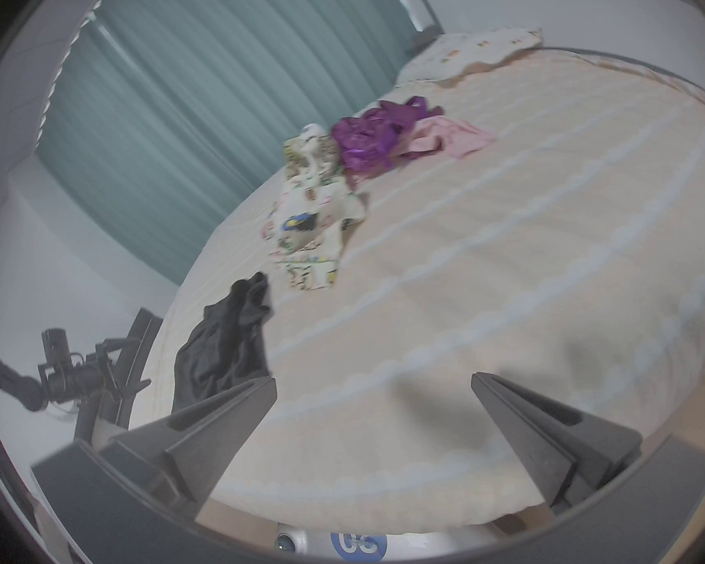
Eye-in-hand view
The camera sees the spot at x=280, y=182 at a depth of 0.870 meters.
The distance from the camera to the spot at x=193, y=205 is 1.565 meters.
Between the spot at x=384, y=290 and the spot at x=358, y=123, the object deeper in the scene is the spot at x=358, y=123.
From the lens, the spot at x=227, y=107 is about 1.093 meters away.
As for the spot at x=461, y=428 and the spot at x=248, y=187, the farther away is the spot at x=248, y=187.
